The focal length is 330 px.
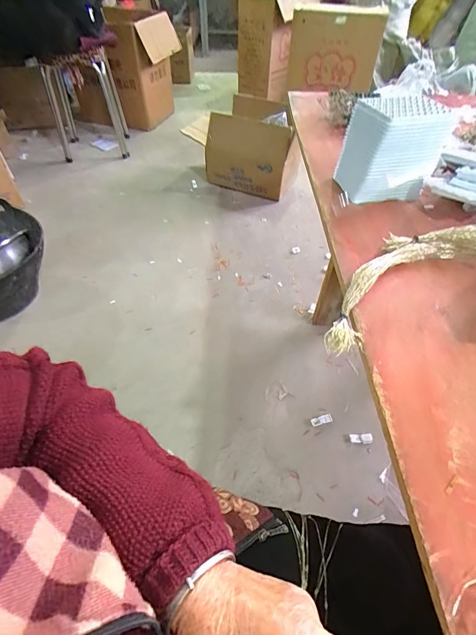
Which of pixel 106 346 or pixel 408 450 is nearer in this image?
pixel 408 450

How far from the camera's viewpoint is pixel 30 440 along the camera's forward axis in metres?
0.25

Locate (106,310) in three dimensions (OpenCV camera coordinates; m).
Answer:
(-0.447, -0.024, 1.132)

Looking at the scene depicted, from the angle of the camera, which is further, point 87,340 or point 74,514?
point 87,340

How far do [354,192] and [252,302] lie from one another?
639mm

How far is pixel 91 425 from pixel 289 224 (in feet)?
4.32

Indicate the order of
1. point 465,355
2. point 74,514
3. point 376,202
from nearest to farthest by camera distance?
point 74,514, point 465,355, point 376,202

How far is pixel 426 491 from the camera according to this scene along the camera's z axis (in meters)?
0.28

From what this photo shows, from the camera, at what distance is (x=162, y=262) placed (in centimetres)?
127.2

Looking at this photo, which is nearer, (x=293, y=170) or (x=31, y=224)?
(x=31, y=224)

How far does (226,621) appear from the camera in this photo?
19.3cm

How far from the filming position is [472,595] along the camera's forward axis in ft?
0.77

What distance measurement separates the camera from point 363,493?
0.77 m

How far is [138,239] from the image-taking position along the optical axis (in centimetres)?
133.9

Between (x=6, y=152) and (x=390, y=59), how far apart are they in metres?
2.46

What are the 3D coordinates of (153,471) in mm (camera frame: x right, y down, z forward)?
(-68, 123, 266)

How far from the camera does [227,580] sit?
21.3 cm

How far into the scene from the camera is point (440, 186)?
533 millimetres

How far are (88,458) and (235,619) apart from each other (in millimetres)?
141

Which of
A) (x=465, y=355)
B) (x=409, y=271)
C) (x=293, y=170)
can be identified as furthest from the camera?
(x=293, y=170)

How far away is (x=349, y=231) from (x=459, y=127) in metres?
0.54

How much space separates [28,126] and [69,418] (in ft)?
8.48

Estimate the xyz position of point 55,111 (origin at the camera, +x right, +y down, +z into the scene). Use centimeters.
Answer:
(-115.4, -129.7, 209.6)
